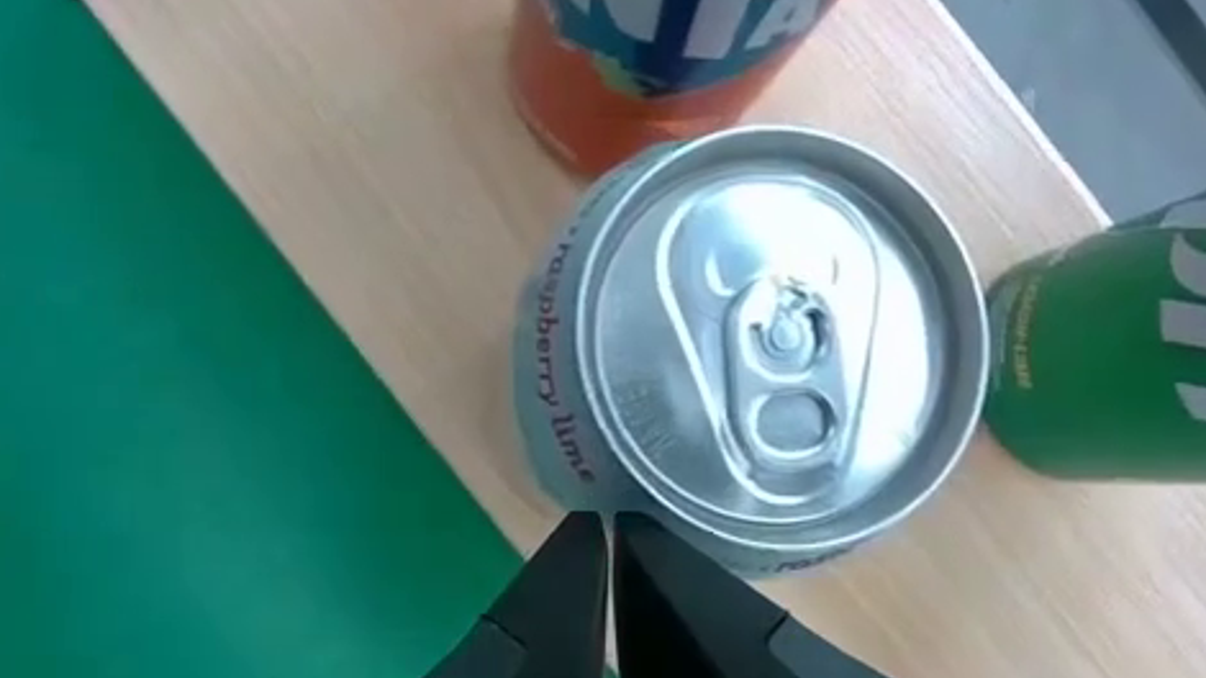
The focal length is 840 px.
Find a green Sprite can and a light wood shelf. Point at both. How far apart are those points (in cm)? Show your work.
Green Sprite can: at (1179, 342), depth ≈ 16.3 cm
Light wood shelf: at (370, 263), depth ≈ 22.3 cm
Difference in the image plane ≈ 17.3 cm
Depth difference = 22.3 − 16.3 = 6.0 cm
Distance = √(difference in the image plane² + depth difference²) = √(17.3² + 6.0²) = 18.3 cm
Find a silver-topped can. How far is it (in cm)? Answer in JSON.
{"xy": [771, 355], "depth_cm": 11.5}
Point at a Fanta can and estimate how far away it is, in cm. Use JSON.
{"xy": [691, 32], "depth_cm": 14.8}
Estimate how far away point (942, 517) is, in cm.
23.5
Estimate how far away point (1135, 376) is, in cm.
17.6
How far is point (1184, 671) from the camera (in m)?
0.240
